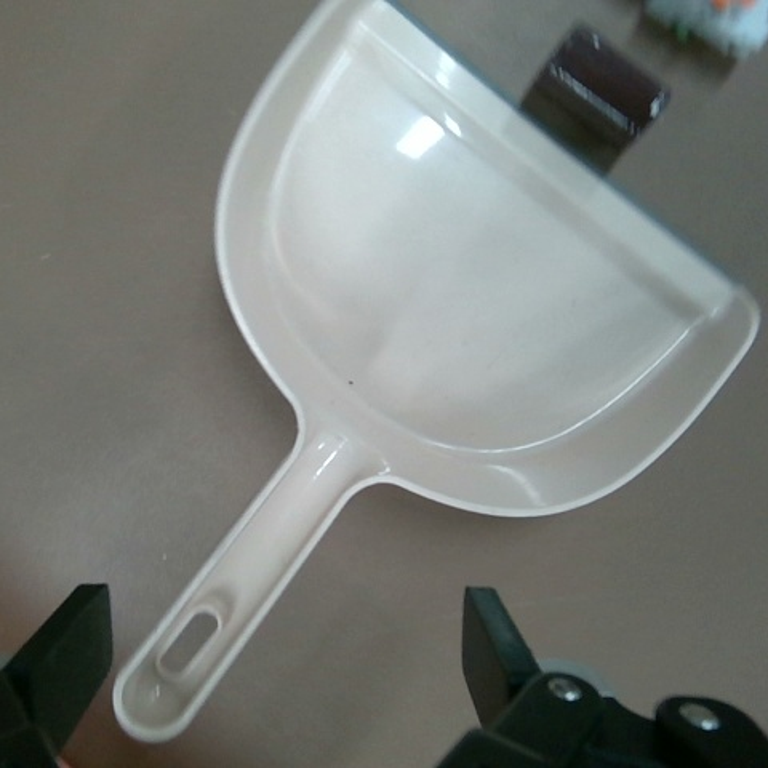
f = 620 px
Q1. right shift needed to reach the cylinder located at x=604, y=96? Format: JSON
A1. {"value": true}

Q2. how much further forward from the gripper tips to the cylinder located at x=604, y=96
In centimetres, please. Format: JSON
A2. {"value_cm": 10.8}

